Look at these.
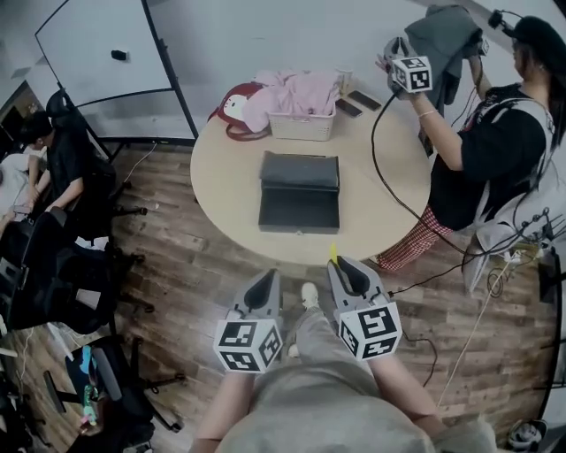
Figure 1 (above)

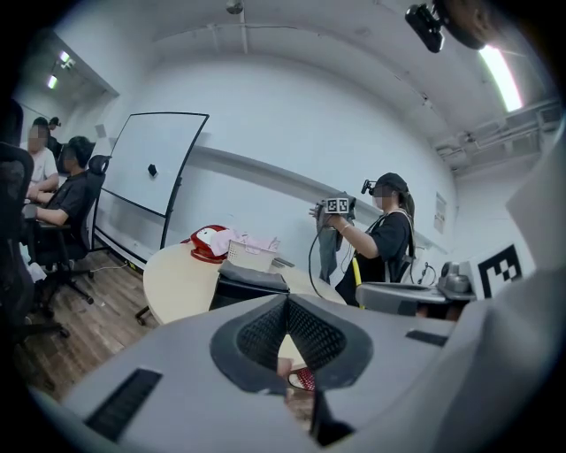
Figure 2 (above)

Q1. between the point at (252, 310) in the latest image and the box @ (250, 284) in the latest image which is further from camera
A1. the box @ (250, 284) in the latest image

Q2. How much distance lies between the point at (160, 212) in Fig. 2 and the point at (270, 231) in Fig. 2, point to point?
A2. 36.1 in

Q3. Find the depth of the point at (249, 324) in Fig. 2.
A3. 2.4 in

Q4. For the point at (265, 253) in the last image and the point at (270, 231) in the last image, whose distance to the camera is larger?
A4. the point at (270, 231) in the last image

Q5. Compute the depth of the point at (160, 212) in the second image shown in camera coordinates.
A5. 31.5 in

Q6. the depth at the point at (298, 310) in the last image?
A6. 3.5 in

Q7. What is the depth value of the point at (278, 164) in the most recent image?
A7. 40.2 in

